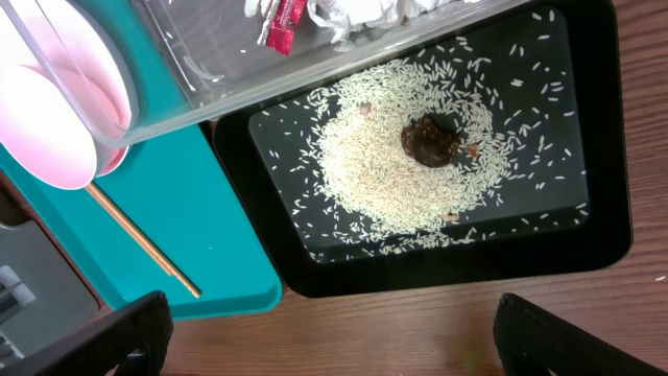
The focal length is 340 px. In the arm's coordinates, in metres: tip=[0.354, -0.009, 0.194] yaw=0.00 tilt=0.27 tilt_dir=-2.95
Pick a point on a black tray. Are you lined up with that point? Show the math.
Black tray: at (562, 250)
Going straight down, the gripper lands at: (398, 119)
Offset right in the picture ≈ 0.135 m
Offset up in the picture ≈ -0.089 m
Picture right, in the arm's axes = (cos(yaw), sin(yaw)) = (cos(0.00), sin(0.00)) = (1.000, 0.000)
Picture up, in the arm's axes = (-sin(yaw), cos(yaw)) = (0.000, 1.000)
Move = offset right × picture right + offset up × picture up = 0.135 × (1.000, 0.000) + (-0.089) × (0.000, 1.000) = (0.135, -0.089) m
New position = tip + move = (0.354, -0.009) + (0.135, -0.089) = (0.489, -0.098) m
Distance to move = √(0.135² + (-0.089)²) = 0.162 m
Lined up (within 0.02 m)? 0.162 ≥ 0.02, so no
